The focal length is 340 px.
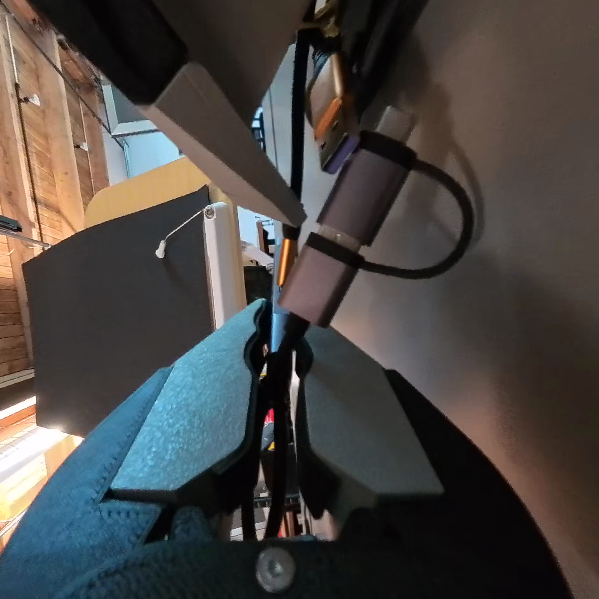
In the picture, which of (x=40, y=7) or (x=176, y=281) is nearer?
(x=40, y=7)

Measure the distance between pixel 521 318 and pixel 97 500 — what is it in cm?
9.5

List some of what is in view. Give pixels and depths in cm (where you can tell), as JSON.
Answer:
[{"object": "grey adapter", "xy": [317, 282], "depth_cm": 9.3}, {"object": "orange plug", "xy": [286, 258]}]

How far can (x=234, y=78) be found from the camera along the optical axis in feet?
0.290

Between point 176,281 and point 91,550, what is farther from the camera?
point 176,281

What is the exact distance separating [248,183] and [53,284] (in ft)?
1.777

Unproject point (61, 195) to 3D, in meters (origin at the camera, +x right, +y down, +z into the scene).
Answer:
(-3.522, -1.483, 4.896)

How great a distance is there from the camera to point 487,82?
0.086m

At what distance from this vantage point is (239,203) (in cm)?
11.5

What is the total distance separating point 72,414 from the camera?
0.469 metres

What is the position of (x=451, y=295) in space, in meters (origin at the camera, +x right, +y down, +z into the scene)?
(0.044, 0.000, 0.103)

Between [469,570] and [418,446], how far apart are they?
0.078 ft

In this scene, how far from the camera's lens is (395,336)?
5.64 inches

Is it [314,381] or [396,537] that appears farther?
[314,381]

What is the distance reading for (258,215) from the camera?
375.8 cm

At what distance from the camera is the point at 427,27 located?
4.29 inches

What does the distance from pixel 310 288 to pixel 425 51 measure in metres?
0.079

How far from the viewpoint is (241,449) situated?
0.068 m
